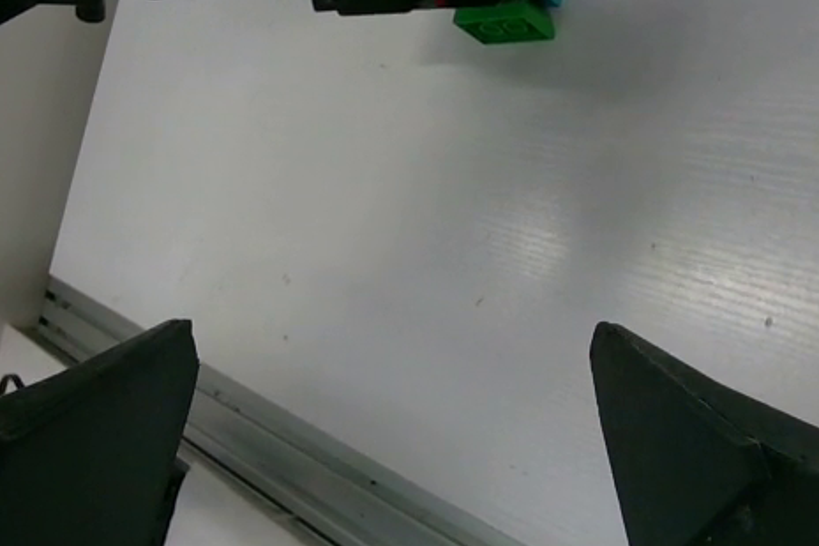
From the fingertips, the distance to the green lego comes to 26.2 cm.
